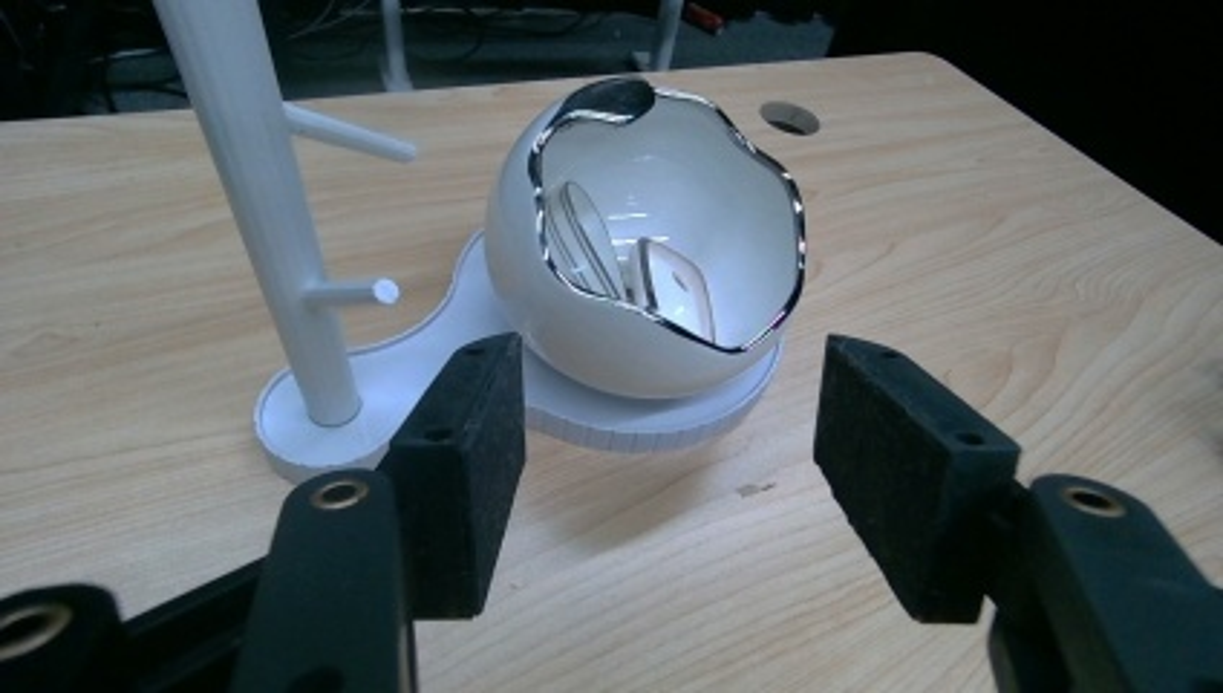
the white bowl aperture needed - 120 mm
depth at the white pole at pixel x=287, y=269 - 187 mm
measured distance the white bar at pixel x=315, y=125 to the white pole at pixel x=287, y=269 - 43 mm
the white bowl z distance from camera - 299 mm
